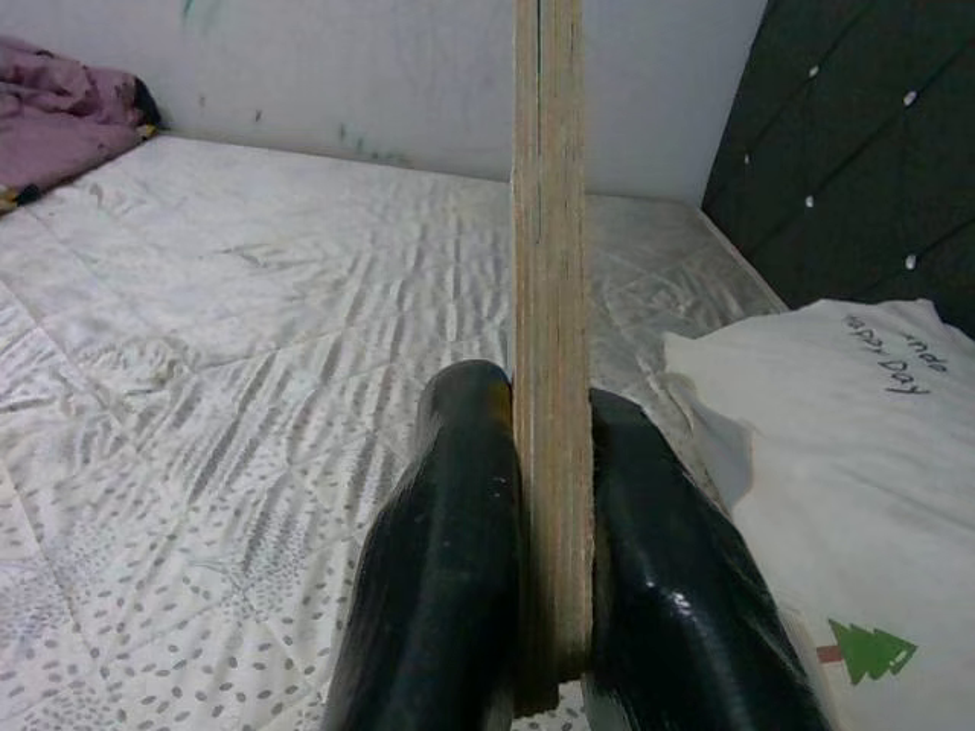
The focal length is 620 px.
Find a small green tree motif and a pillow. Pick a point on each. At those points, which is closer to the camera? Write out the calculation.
Small green tree motif: pixel (875, 654), depth ≈ 40.8 cm
Pillow: pixel (831, 410), depth ≈ 56.1 cm
Depths: 40.8 < 56.1
Closer to the camera: small green tree motif
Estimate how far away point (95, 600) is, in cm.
45.7
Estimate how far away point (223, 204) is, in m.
1.096
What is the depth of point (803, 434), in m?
0.554
